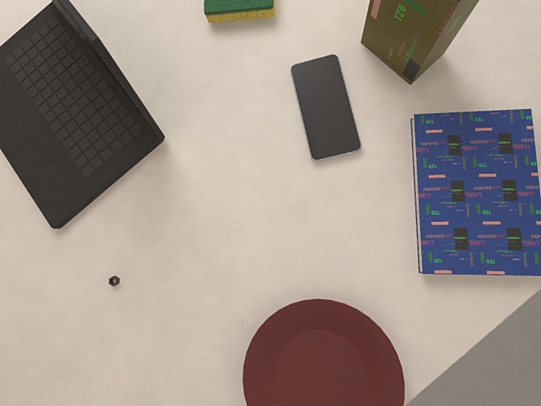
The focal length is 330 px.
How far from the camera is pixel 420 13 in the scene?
0.34m

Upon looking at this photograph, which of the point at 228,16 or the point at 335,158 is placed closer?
the point at 335,158

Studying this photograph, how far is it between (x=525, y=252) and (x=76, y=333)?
608 mm

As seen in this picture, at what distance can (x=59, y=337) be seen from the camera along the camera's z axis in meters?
0.48

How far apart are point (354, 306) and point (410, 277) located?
0.08m

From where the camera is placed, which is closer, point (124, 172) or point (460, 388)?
point (124, 172)

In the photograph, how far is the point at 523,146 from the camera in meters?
0.41

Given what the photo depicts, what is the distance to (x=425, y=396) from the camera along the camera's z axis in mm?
1035

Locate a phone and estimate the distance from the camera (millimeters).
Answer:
[325, 108], 458 millimeters

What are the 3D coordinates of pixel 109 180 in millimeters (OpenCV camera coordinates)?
(-240, -34, 485)

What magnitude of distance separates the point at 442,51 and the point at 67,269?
24.19 inches

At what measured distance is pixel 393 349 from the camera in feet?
1.28

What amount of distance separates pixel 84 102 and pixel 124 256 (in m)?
0.25

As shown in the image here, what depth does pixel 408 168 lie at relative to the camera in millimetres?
440

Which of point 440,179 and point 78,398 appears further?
point 78,398

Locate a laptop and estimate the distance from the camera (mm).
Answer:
[68,114], 509 mm

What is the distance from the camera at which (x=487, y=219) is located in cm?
40.3

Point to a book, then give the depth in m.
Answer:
[477, 193], 0.408 m

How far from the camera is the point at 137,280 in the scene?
1.546 ft

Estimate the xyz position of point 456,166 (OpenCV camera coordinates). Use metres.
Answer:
(0.237, -0.046, 0.416)
